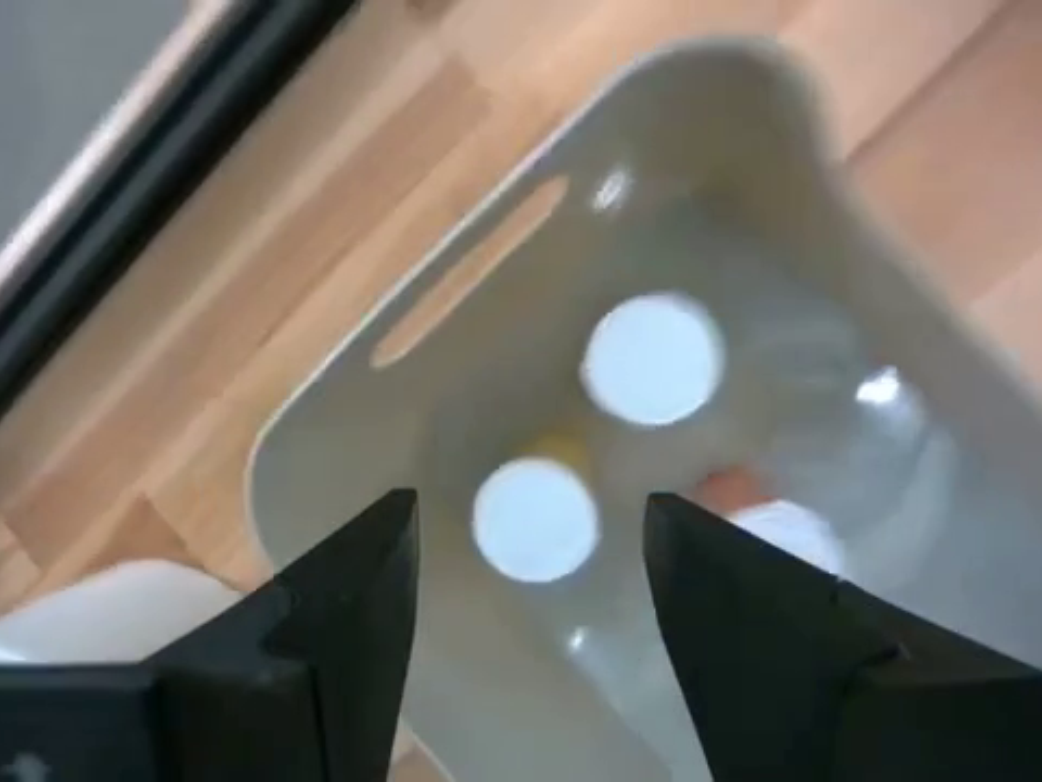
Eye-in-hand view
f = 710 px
How broad is the white cap @ <535, 502>?
approx. 2.8 centimeters
Could you estimate how far the white cap @ <535, 502> is from the camera?
approx. 15.5 centimeters
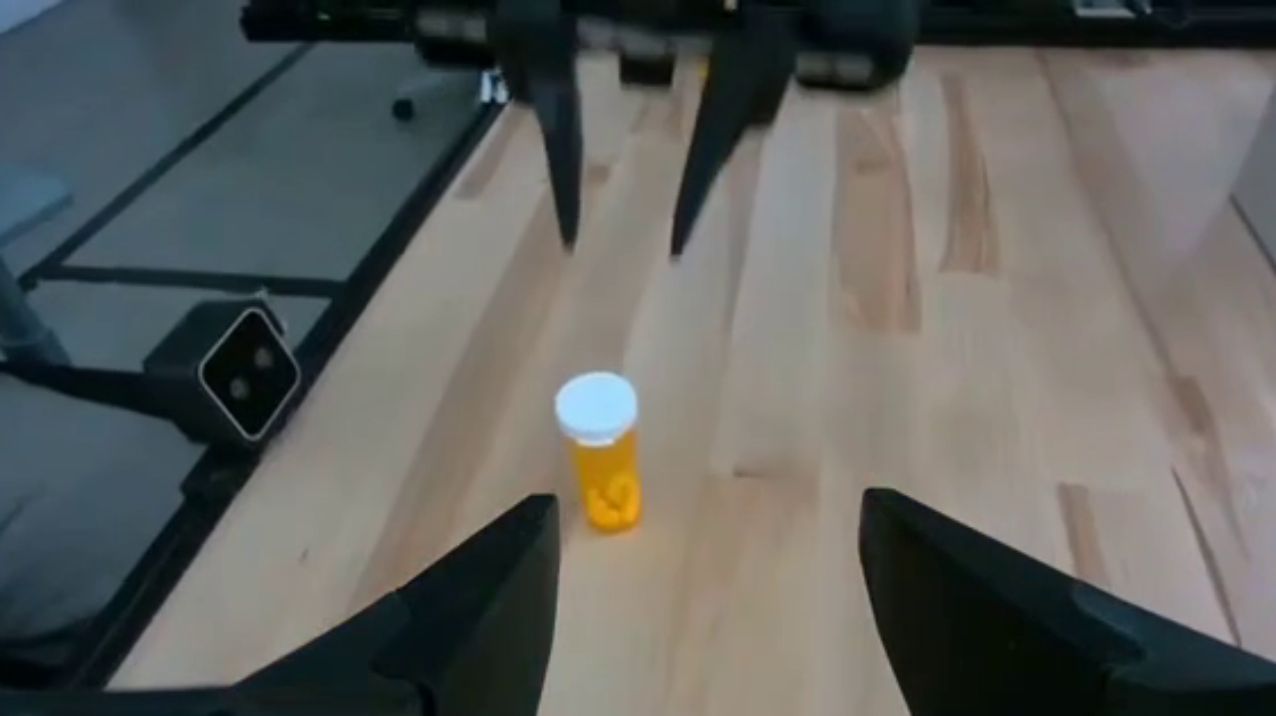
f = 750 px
Could you estimate how far the white cap @ <597, 401> is from the camera?
approx. 23.7 centimeters
